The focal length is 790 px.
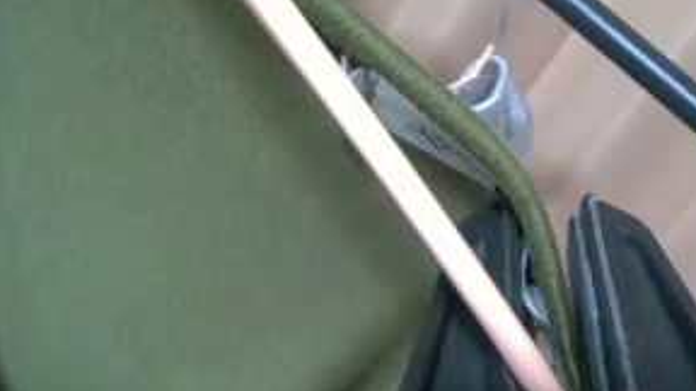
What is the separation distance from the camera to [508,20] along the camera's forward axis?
72.0cm

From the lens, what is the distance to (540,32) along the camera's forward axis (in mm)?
712

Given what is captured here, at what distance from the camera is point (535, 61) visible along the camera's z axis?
0.73m

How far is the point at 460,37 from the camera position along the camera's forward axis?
756 millimetres

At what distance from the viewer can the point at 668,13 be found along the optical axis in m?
0.64

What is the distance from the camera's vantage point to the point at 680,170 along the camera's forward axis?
2.269 ft

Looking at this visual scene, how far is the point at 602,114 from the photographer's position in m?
0.71
